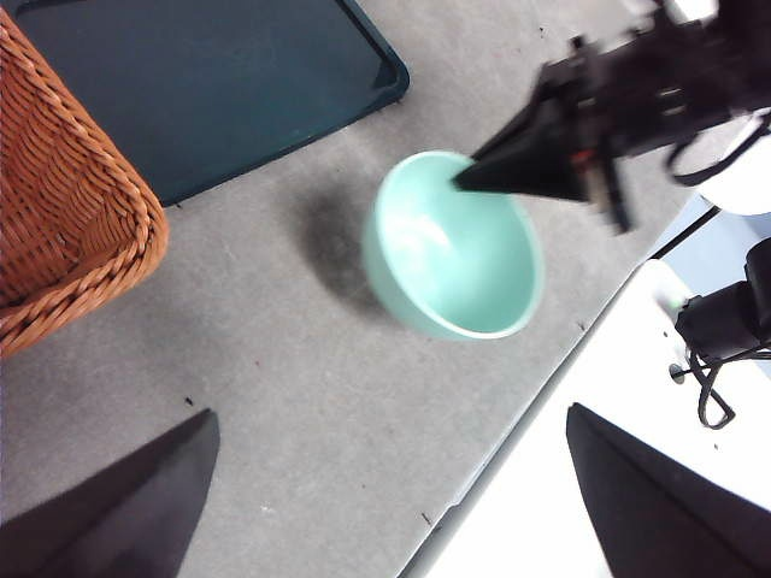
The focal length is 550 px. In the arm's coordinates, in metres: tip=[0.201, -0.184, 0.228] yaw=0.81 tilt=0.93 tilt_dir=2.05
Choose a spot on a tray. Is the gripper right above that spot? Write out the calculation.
Tray: pixel (206, 84)
Spot straight below the gripper: (239, 522)
Gap right in the picture ≈ -0.062 m
Gap up in the picture ≈ 0.277 m
Picture right, in the arm's axes = (cos(yaw), sin(yaw)) = (cos(0.81), sin(0.81)) = (0.689, 0.724)
Picture up, in the arm's axes = (-sin(yaw), cos(yaw)) = (-0.724, 0.689)
Move = gap right * picture right + gap up * picture up = -0.062 * (0.689, 0.724) + 0.277 * (-0.724, 0.689) = (-0.243, 0.146) m
Goal = tip + move = (0.201, -0.184) + (-0.243, 0.146) = (-0.042, -0.038) m
Distance to move = sqrt((-0.243)^2 + 0.146^2) = 0.283 m
Lined up (within 0.02 m)? 0.283 >= 0.02, so no
